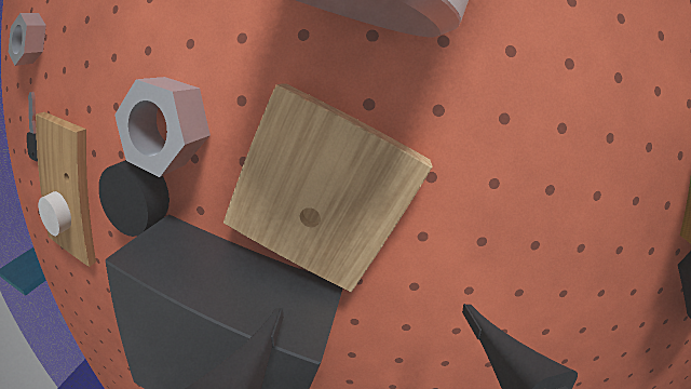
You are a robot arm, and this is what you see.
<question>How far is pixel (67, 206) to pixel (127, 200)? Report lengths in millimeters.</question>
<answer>around 84 mm</answer>
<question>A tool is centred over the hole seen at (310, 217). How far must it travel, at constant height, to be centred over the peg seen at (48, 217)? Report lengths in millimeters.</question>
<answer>around 191 mm</answer>
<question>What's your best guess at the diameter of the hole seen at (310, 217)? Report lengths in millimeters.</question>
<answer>around 9 mm</answer>
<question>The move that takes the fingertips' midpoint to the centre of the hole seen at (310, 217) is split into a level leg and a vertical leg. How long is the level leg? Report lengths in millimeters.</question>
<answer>around 40 mm</answer>
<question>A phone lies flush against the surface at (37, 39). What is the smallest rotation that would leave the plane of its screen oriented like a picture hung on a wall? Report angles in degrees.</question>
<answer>around 0 degrees</answer>
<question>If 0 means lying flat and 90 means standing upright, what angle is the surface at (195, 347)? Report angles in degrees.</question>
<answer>around 0 degrees</answer>
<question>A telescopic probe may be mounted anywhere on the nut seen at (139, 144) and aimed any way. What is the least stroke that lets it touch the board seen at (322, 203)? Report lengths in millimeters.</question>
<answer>around 24 mm</answer>
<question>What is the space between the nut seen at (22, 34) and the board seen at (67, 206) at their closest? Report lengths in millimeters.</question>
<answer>around 40 mm</answer>
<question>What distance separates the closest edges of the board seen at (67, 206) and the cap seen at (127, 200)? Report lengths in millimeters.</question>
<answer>around 35 mm</answer>
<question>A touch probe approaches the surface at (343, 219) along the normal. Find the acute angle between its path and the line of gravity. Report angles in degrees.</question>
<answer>around 0 degrees</answer>
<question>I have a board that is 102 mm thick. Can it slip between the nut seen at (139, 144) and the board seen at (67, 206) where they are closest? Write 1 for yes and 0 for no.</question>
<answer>0</answer>
